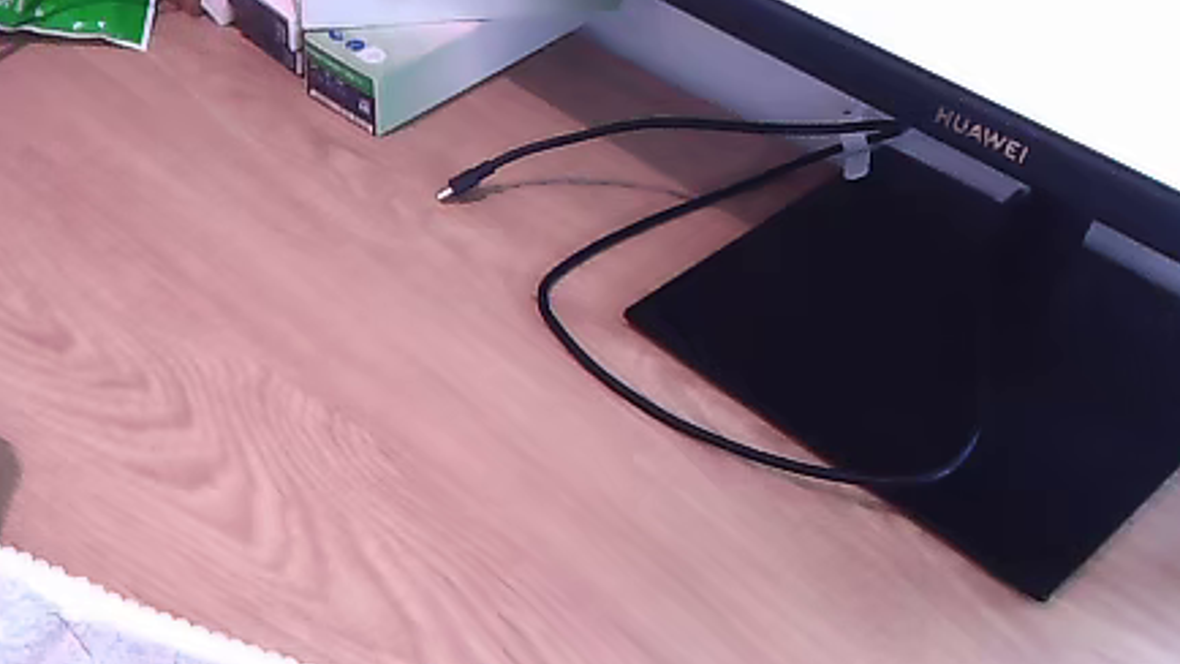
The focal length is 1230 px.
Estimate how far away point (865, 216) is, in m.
0.51
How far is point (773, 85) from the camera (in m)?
0.56
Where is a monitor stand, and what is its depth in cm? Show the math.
Location: (860, 317)
Edge pixels: (778, 216), (1162, 483)
Span in the image = sqrt((1162 - 778)^2 + (483 - 216)^2) = 468 px
True span ≈ 17.6 cm
Depth = focal length * true span / span in the image = 1230 * 17.6 / 468 = 46.3 cm
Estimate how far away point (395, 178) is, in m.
0.54
